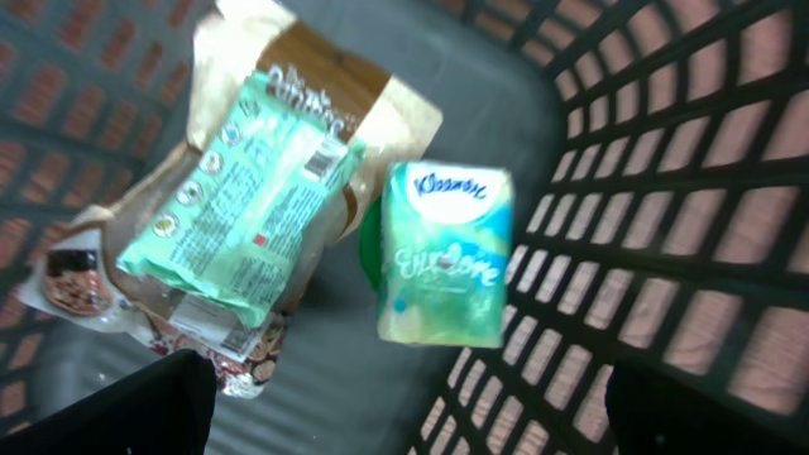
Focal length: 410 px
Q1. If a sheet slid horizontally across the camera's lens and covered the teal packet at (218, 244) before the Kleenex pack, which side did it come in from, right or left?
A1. left

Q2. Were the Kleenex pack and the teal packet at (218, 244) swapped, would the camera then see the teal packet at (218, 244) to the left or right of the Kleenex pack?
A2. right

